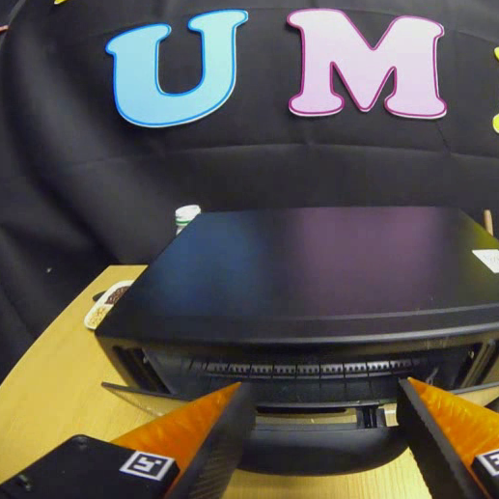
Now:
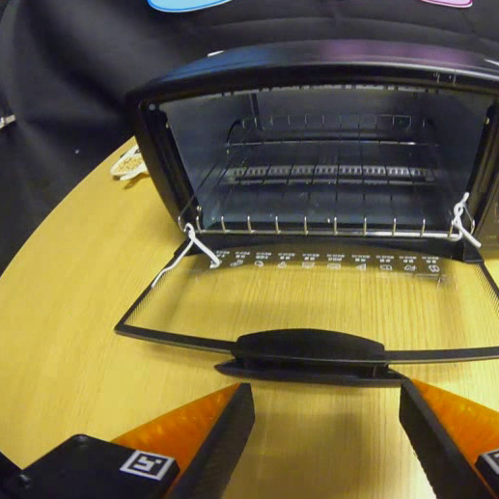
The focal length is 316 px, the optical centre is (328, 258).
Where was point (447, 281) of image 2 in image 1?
hidden
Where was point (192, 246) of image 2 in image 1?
hidden
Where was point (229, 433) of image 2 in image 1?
on the gripper
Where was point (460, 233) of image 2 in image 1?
hidden
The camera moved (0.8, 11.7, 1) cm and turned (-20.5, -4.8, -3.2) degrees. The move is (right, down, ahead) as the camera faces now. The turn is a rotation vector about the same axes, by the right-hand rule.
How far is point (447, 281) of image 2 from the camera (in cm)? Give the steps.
Match in image 1: hidden, so can't triangulate
Estimated depth ≈ 29.4 cm
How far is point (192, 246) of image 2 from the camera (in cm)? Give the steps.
Match in image 1: hidden, so can't triangulate
Estimated depth ≈ 30.0 cm
